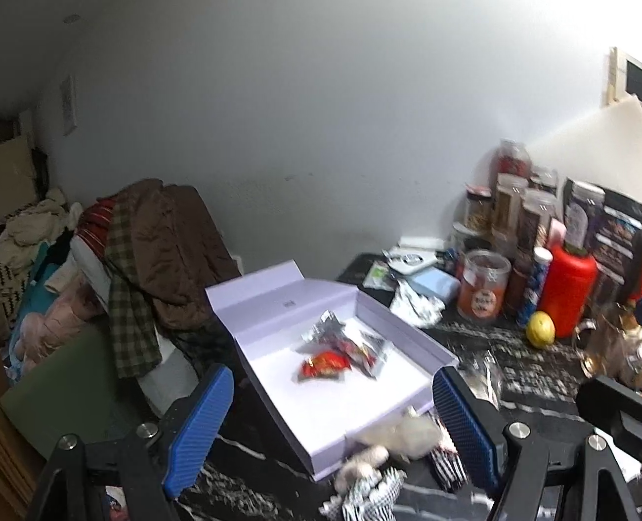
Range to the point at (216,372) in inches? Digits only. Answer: 3.9
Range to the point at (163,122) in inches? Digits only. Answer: 36.2
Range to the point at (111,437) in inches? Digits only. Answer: 29.1
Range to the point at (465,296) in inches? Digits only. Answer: 19.2
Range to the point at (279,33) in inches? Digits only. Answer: 24.6
